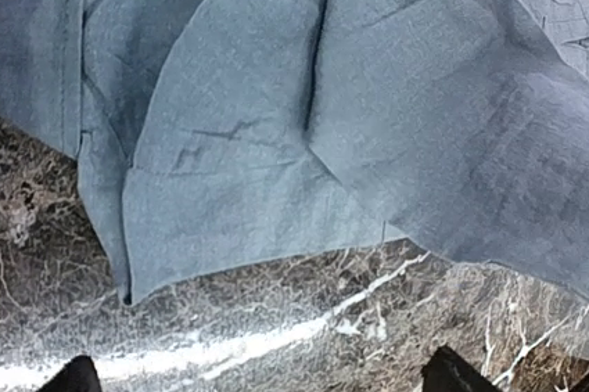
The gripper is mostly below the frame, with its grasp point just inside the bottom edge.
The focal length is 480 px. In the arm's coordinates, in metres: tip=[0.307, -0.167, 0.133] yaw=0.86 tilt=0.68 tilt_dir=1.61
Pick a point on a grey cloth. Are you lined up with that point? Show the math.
Grey cloth: pixel (290, 36)
Spot straight below the gripper: (133, 270)
Gap right in the image ≈ 0.075 m
Gap up in the image ≈ 0.099 m
Image right, in the arm's axes = (cos(yaw), sin(yaw)) = (cos(0.86), sin(0.86)) = (0.652, 0.758)
Image up, in the arm's axes = (-sin(yaw), cos(yaw)) = (-0.758, 0.652)
Move = gap right · image right + gap up · image up = 0.075 · (0.652, 0.758) + 0.099 · (-0.758, 0.652) = (-0.026, 0.121) m
Goal = tip + move = (0.307, -0.167) + (-0.026, 0.121) = (0.281, -0.046) m
Distance to move = √((-0.026)² + 0.121²) = 0.124 m
Lined up (within 0.02 m)? 0.124 ≥ 0.02, so no
